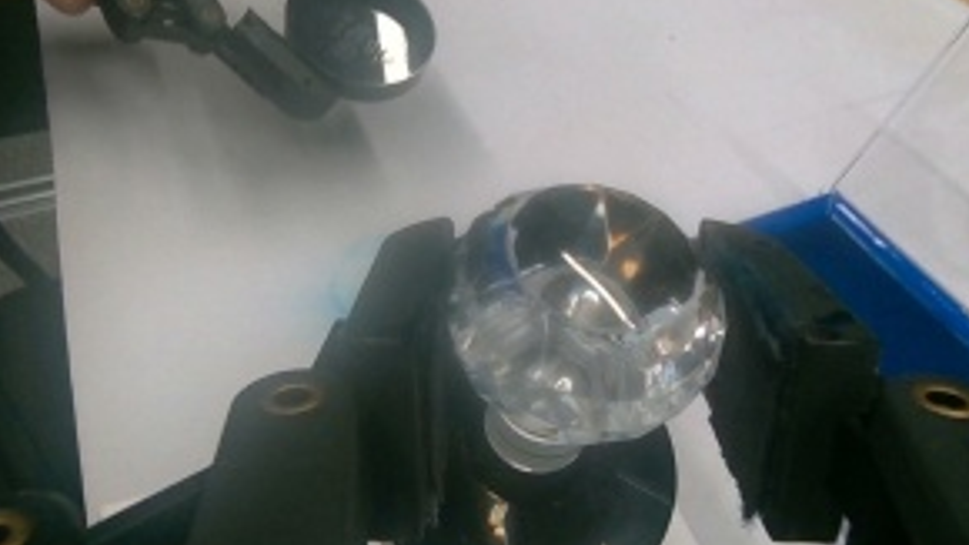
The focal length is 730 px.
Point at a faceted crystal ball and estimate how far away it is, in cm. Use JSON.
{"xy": [583, 302], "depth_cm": 8.1}
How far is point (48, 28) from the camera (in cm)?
34.2
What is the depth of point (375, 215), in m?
0.28
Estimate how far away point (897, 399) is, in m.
0.07
